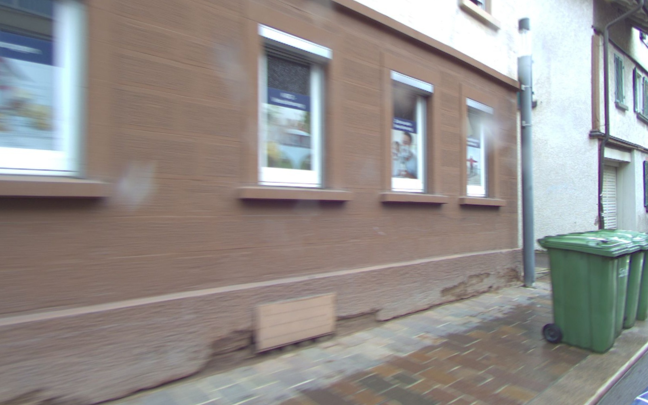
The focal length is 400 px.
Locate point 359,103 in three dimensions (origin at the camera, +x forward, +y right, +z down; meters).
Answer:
(4.54, 0.41, -1.08)

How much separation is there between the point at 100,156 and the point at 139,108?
17.8 inches

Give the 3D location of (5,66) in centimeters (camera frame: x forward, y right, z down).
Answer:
(267, -211, -87)

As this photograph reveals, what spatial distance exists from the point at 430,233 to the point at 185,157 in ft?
11.3

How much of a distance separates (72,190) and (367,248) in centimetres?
293

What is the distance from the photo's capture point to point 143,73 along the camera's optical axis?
9.89 feet

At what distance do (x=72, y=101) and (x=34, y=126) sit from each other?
0.96ft

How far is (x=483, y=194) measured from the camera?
656cm

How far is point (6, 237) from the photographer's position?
8.26 feet

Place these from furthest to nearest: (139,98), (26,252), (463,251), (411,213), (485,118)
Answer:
1. (485,118)
2. (463,251)
3. (411,213)
4. (139,98)
5. (26,252)

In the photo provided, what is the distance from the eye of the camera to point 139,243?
300cm

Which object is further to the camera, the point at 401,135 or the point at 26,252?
the point at 401,135

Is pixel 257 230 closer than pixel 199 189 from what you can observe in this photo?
No

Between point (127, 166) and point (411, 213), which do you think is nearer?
point (127, 166)

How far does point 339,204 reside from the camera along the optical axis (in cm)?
429

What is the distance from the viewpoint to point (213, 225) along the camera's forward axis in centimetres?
338

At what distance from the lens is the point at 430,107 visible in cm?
555

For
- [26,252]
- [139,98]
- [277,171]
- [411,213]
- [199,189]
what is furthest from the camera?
[411,213]

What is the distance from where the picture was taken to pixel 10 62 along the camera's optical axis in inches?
106

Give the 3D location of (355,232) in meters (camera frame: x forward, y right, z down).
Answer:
(4.47, 0.35, 0.32)

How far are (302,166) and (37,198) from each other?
2.31 meters

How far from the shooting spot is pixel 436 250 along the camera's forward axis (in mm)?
5528

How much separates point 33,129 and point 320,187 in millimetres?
2478
